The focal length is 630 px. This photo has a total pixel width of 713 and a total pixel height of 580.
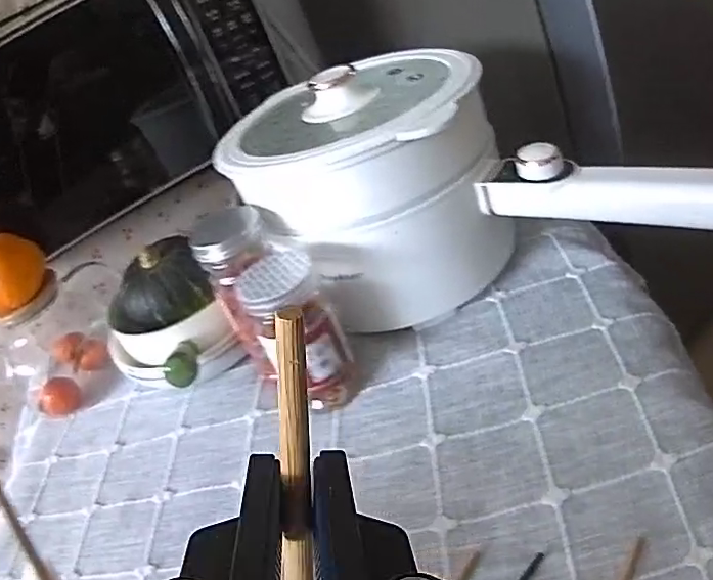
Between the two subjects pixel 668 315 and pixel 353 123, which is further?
pixel 668 315

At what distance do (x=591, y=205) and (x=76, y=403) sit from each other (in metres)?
0.512

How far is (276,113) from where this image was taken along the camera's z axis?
1.819ft

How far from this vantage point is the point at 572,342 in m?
0.447

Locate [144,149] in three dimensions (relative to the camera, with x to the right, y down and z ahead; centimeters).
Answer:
(-23.3, -15.8, 66.2)

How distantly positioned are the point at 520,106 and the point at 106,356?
1.742 ft

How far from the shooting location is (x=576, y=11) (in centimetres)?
51.3

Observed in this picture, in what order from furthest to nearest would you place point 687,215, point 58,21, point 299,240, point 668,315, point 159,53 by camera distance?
point 668,315 > point 159,53 > point 58,21 > point 299,240 > point 687,215

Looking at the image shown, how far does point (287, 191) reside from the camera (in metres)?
0.451

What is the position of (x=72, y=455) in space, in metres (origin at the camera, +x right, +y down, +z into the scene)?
(-0.263, 0.155, 0.531)

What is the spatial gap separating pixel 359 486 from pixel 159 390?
24.9 cm

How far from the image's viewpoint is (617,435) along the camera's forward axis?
367 millimetres

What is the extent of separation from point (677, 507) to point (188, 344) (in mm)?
391

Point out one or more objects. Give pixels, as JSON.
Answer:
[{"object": "wooden chopstick", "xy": [292, 409]}]

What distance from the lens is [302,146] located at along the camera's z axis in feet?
1.515

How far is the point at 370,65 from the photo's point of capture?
22.43 inches

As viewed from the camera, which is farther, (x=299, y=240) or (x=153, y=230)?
(x=153, y=230)

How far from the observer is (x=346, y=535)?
86 mm
